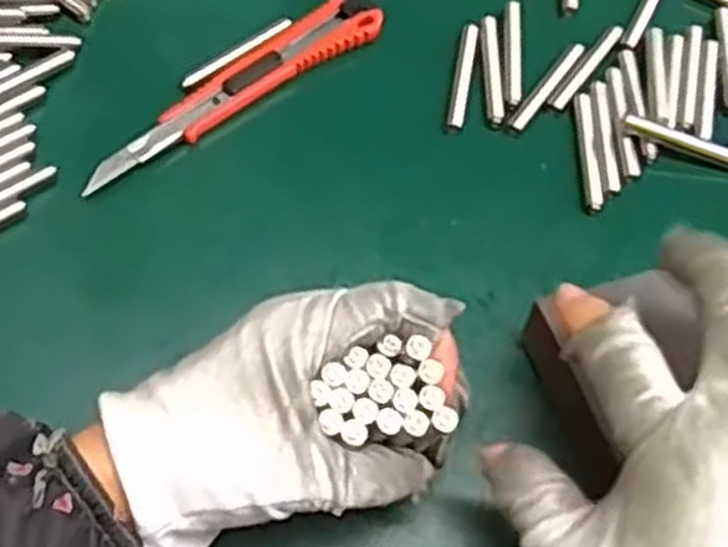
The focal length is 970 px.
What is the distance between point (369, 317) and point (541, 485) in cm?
7.3

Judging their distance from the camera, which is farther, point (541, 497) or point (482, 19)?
point (482, 19)

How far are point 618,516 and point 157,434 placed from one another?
0.140 m

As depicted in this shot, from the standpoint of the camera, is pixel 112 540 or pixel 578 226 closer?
pixel 112 540

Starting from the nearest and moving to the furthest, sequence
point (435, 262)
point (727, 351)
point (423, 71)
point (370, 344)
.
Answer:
point (727, 351) < point (370, 344) < point (435, 262) < point (423, 71)

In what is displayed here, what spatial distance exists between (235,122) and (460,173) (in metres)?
0.100

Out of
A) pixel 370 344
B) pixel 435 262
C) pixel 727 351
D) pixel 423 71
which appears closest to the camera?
pixel 727 351

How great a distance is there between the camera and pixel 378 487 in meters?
0.311

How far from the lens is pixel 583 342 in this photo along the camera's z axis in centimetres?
30.2

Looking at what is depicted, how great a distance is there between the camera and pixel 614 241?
0.405m

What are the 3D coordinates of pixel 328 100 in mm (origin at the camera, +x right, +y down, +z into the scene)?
(-16, -77, 432)

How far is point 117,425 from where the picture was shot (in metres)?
0.304

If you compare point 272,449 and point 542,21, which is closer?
point 272,449

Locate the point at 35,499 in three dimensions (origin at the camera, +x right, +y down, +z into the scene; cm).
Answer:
(-9.7, 6.6, 28.5)

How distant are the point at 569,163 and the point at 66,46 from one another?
22.9 centimetres

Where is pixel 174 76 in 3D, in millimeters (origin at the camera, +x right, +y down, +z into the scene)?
(-84, -87, 428)

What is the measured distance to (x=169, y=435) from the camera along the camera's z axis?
0.984 ft

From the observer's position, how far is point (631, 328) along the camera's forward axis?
299 mm

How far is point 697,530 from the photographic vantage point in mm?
265

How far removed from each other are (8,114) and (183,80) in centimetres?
7.6

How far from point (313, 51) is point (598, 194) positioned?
140 mm

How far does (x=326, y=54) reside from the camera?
439 mm

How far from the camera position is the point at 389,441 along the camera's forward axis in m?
0.316
